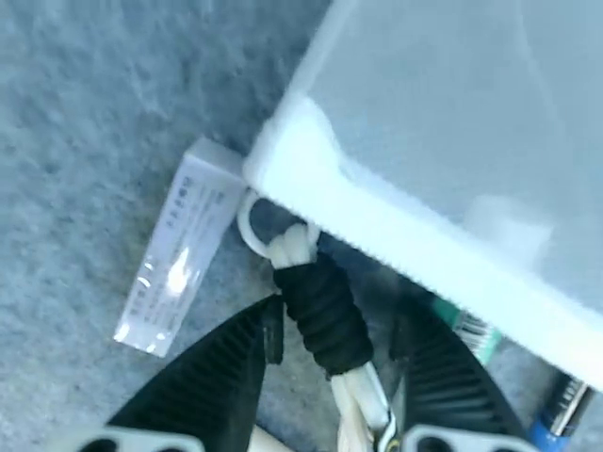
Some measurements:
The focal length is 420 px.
Checking the spot at pixel (347, 382) against the spot at pixel (63, 335), the one with less depth is the spot at pixel (347, 382).
The pouch at (453, 113) lies at roughly 0.101 m from the camera.
The 3D distance between the pouch at (453, 113) and the spot at pixel (342, 26) comes to 0.033 m.
From where the picture was taken, the spot at pixel (234, 46) is about 0.097 m away.
Measured from the camera, the farther of the spot at pixel (14, 188) and the spot at pixel (526, 32) is the spot at pixel (14, 188).
The depth at the spot at pixel (381, 134) is 0.104 m.
Looking through the camera, the spot at pixel (342, 26) is about 0.094 m away.
